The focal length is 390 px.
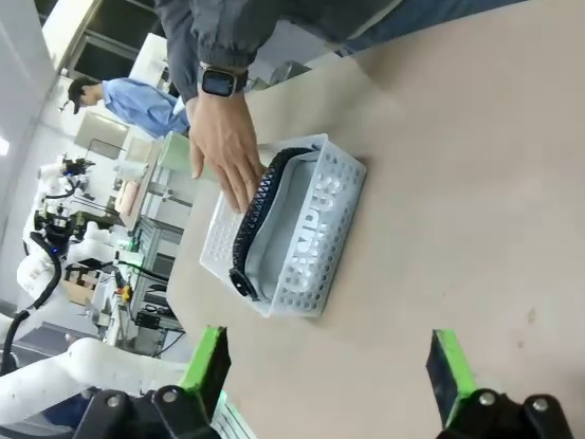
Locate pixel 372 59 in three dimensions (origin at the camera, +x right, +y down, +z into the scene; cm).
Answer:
(12.0, -24.1, 54.0)

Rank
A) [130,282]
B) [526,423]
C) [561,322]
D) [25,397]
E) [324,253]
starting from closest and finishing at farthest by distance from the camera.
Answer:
1. [526,423]
2. [561,322]
3. [324,253]
4. [25,397]
5. [130,282]

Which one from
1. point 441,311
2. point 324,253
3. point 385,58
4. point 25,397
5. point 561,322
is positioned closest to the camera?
point 561,322

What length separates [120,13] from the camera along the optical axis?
417.2 cm

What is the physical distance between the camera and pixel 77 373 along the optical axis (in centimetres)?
72.7

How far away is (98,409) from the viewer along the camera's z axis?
93 mm

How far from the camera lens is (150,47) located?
11.330 feet

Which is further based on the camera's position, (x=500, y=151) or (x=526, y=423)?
(x=500, y=151)

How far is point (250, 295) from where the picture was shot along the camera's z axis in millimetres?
434

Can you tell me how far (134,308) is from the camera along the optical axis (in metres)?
1.921

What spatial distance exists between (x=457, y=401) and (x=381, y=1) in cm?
55.2

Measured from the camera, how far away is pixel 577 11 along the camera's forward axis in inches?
8.93

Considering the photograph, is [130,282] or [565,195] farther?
[130,282]

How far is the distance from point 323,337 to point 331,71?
1.543ft

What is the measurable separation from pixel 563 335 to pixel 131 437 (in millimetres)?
254

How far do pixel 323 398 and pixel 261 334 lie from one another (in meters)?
0.188

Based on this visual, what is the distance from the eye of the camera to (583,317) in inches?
7.67

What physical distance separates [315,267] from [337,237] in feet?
0.144

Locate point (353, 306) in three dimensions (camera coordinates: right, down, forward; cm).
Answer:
(7.1, 10.1, 43.8)

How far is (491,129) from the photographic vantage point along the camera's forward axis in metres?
0.308

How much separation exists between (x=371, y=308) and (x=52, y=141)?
5.121 metres

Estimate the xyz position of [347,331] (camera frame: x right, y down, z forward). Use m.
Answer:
(0.064, 0.130, 0.433)
